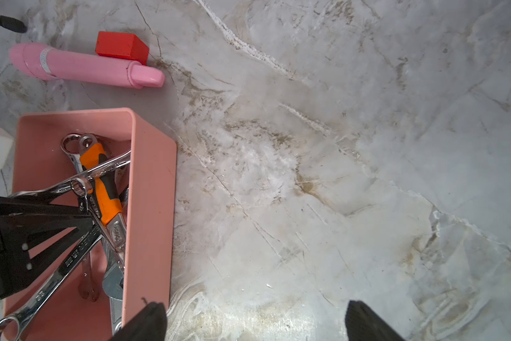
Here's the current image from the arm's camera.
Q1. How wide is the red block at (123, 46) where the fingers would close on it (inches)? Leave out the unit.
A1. 1.2

